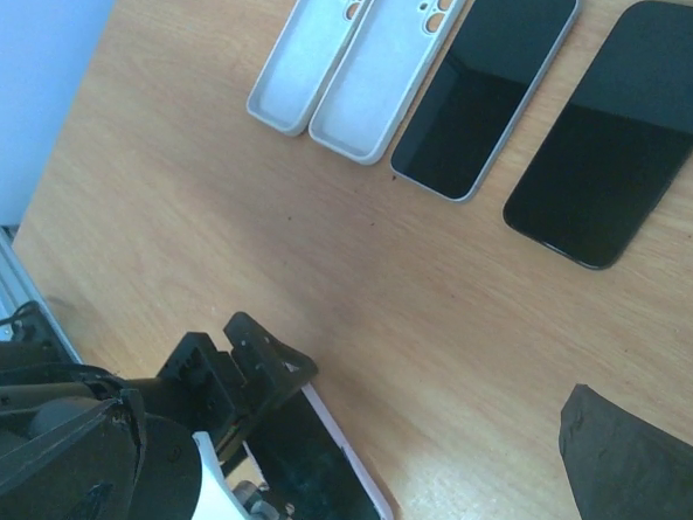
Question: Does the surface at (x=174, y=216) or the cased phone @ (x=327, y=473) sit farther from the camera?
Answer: the surface at (x=174, y=216)

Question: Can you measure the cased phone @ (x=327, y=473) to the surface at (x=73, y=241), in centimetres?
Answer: roughly 46.8 centimetres

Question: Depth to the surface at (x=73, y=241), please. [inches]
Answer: roughly 23.2 inches

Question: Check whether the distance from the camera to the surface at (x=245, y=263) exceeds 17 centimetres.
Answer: yes

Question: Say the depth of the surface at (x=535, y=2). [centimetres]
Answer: roughly 29.1 centimetres

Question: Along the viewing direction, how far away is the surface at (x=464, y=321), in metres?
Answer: roughly 0.292 metres

